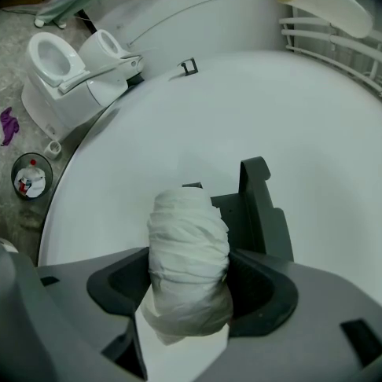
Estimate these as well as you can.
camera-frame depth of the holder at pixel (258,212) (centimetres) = 9.2
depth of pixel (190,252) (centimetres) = 7.1
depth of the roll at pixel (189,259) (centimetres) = 6.9
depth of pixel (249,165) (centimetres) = 11.2
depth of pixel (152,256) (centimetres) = 7.5
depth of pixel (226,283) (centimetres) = 8.4
